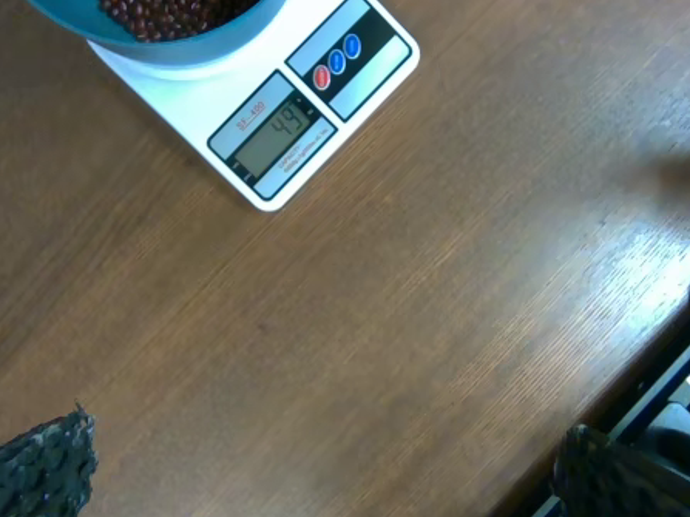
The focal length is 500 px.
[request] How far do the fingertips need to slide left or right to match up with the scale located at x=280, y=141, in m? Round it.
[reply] 0.04 m left
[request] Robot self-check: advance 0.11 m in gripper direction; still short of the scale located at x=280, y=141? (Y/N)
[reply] Y
